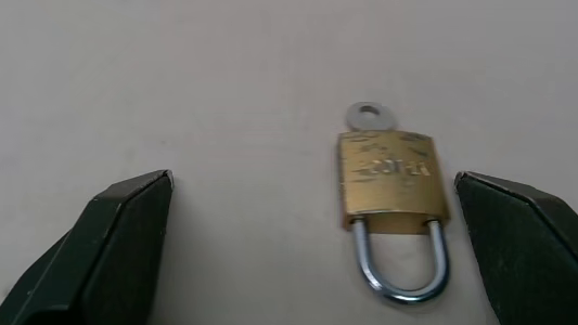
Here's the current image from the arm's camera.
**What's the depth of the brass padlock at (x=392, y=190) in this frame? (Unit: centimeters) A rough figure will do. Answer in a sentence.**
The brass padlock at (x=392, y=190) appears at a camera distance of 10 centimeters.

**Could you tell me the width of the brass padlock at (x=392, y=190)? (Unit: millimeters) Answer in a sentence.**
The span of the brass padlock at (x=392, y=190) from edge to edge is 24 millimeters.

